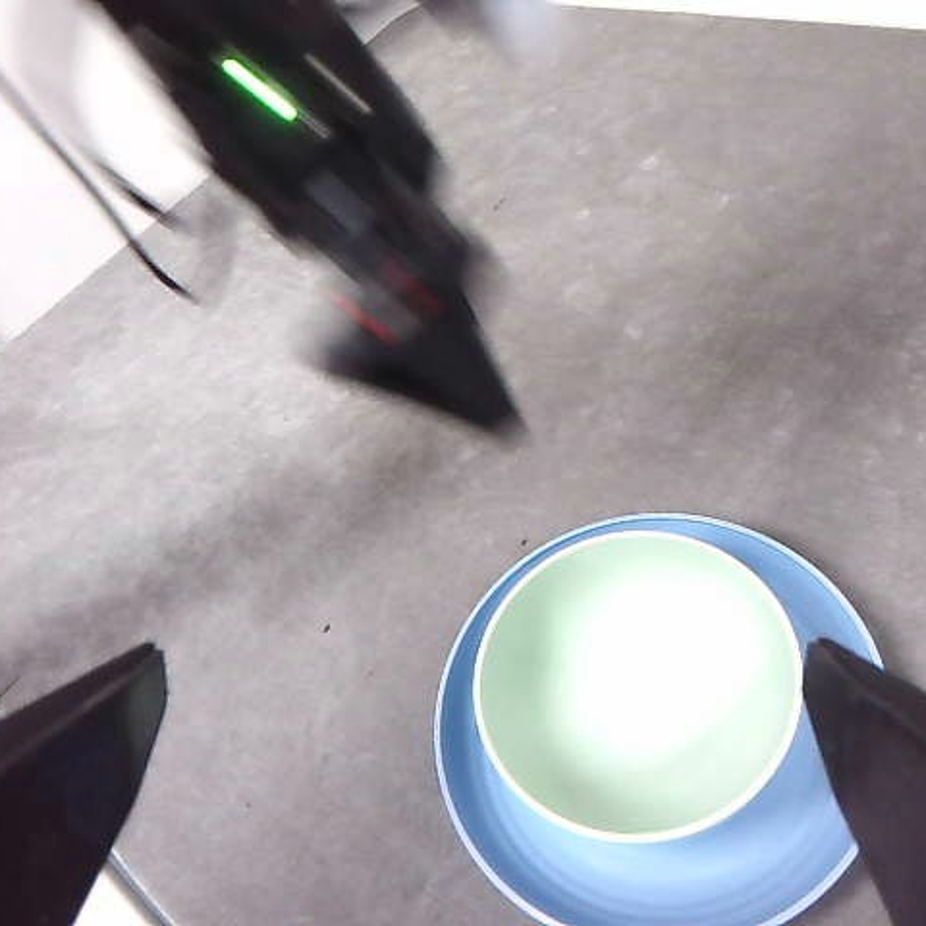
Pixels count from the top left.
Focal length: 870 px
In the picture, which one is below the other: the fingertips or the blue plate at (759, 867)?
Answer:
The blue plate at (759, 867).
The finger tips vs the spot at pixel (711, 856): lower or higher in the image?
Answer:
Higher.
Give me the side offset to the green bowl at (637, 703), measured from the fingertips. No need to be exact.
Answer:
3 inches right.
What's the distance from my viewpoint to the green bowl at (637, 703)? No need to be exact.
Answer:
16 inches.
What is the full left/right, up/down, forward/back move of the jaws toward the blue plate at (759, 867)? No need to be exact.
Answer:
4 inches right, 8 inches down and 7 inches forward.
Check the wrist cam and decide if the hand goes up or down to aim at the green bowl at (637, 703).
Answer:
Down.
